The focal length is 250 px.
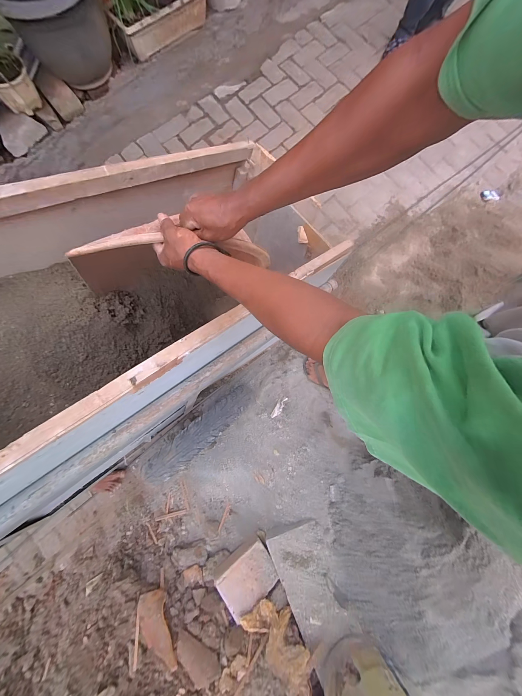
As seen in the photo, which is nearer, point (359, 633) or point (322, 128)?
point (322, 128)

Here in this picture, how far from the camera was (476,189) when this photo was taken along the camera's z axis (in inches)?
51.69

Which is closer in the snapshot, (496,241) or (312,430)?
(312,430)

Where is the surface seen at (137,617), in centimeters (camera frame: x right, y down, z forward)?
(-42.1, 91.8, 84.5)

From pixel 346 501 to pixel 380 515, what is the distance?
10.8 centimetres

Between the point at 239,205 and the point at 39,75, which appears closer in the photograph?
the point at 239,205

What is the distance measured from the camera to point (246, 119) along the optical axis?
4.468ft

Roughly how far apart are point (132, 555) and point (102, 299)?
3.392 ft

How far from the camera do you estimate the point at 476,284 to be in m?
1.179

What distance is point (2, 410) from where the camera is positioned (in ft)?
1.798

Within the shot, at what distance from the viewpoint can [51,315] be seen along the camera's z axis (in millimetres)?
602

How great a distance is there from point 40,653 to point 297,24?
316.5 cm

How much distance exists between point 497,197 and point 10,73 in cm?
225.7

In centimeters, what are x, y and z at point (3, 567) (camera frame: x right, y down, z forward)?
(-107.1, 91.2, 103.3)

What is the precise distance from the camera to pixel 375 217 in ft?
4.308

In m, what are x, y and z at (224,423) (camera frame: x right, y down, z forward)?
(-0.113, 0.232, 0.770)

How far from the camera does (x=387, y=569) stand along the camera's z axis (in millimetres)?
783

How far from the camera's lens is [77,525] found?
107.3cm

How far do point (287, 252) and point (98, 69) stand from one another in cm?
127.8

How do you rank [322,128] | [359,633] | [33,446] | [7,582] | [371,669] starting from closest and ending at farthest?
[322,128]
[33,446]
[371,669]
[359,633]
[7,582]

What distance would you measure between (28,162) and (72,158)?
0.183 metres

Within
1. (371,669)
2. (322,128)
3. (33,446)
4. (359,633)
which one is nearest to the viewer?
(322,128)

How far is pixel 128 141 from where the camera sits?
132.1 cm
